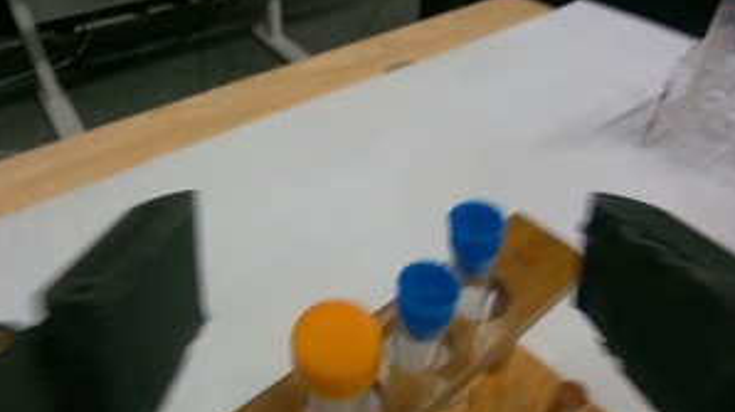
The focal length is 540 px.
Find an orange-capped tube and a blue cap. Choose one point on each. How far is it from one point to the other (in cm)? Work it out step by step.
Orange-capped tube: at (339, 336), depth ≈ 12.2 cm
Blue cap: at (430, 287), depth ≈ 13.8 cm
Gap across the image ≈ 2.5 cm
Depth gap = 13.8 - 12.2 = 1.6 cm
Distance = √(gap across the image² + depth gap²) = √(2.5² + 1.6²) = 3.0 cm
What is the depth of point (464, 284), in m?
0.166
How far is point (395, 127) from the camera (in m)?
0.412
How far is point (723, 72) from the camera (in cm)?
34.4
